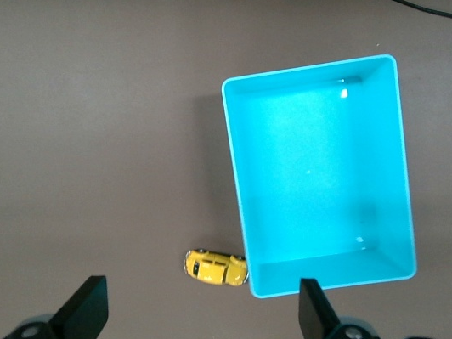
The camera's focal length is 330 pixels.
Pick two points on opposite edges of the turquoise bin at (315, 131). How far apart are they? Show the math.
True size: about 32.0 cm
Opposite edges: (307, 66), (338, 286)
Apparent size = sqrt((338 - 307)^2 + (286 - 66)^2) = 222 px
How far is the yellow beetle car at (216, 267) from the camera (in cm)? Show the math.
True size: about 5.2 cm
Opposite edges: (213, 284), (219, 253)
Apparent size = sqrt((219 - 213)^2 + (284 - 253)^2) = 32 px
Distance from the camera = focal length * true size / apparent size = 330 * 5.2 / 32 = 53.6 cm
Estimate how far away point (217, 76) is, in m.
0.552
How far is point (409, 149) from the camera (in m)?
0.554
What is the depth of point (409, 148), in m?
0.553
